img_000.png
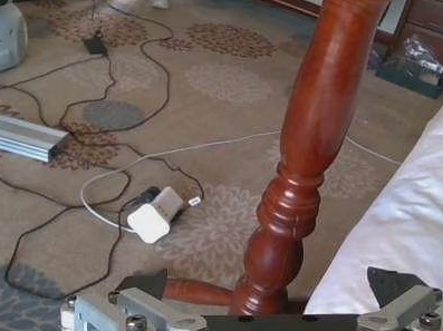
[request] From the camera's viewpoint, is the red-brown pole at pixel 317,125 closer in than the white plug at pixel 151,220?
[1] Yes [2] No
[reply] 1
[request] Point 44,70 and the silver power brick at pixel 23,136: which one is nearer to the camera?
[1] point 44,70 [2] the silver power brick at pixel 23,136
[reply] 2
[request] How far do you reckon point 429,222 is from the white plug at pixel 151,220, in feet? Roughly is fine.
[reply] 3 ft
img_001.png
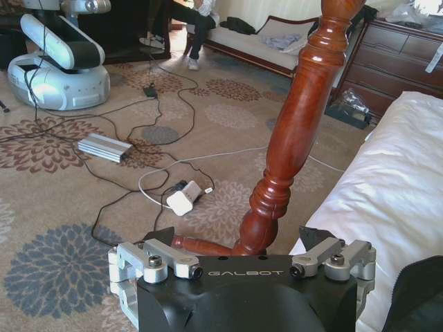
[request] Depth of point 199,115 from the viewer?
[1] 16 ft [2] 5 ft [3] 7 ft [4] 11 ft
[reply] 3
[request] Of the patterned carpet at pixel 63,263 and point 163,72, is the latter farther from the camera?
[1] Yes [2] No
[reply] 1
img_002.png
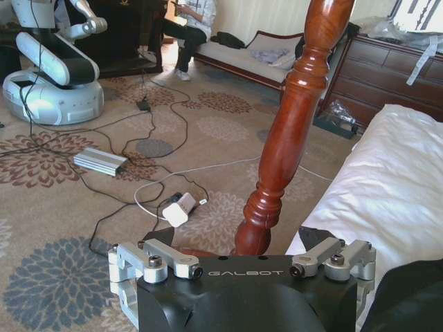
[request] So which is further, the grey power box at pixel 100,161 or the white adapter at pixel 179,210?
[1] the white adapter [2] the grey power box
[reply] 2
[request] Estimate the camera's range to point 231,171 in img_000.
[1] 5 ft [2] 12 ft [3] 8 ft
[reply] 1
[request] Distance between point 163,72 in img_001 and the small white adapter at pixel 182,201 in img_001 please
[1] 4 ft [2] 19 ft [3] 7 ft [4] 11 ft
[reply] 3
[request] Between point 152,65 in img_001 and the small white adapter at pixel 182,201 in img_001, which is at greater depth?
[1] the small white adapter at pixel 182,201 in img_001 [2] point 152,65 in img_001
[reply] 2
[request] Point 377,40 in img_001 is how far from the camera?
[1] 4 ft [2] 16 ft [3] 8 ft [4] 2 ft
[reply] 3
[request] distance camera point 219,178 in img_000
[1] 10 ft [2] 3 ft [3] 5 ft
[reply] 3
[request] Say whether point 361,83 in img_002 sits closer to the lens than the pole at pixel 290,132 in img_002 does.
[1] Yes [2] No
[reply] 2
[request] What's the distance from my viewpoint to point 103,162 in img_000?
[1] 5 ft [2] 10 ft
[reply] 1
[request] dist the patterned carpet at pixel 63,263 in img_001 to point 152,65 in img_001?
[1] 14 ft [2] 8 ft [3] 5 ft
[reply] 2
